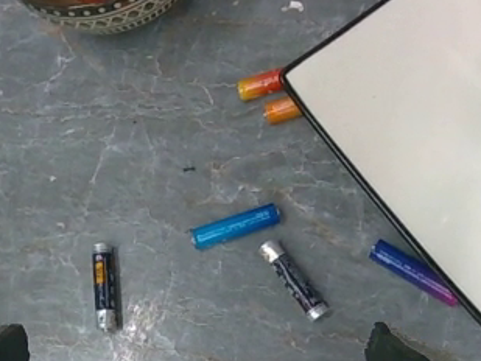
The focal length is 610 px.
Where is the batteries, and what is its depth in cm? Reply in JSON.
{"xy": [106, 287], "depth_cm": 29.5}
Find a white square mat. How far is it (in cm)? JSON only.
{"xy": [455, 199], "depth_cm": 27.0}
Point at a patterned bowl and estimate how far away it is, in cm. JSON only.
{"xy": [97, 11], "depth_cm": 27.2}
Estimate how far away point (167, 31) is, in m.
0.326
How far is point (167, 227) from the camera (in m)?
0.304
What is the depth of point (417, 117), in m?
0.281
